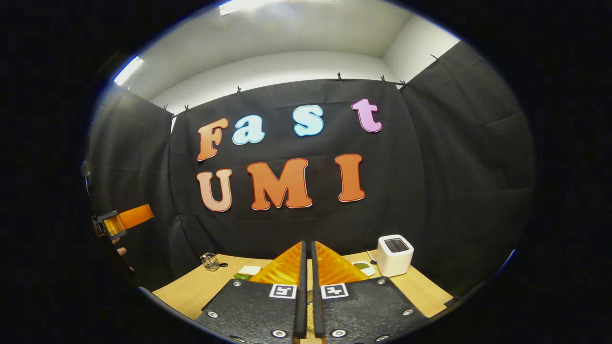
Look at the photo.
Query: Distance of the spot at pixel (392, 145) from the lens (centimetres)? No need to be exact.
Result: 85 centimetres.
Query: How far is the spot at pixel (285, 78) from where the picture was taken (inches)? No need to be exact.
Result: 41 inches.
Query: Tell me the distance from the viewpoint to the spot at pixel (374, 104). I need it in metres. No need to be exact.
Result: 0.90 metres.
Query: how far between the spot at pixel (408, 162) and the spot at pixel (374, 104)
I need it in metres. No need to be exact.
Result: 0.51 metres.
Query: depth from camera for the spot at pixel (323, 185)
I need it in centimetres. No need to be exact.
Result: 83 centimetres.
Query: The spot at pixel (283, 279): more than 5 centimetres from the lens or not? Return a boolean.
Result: True
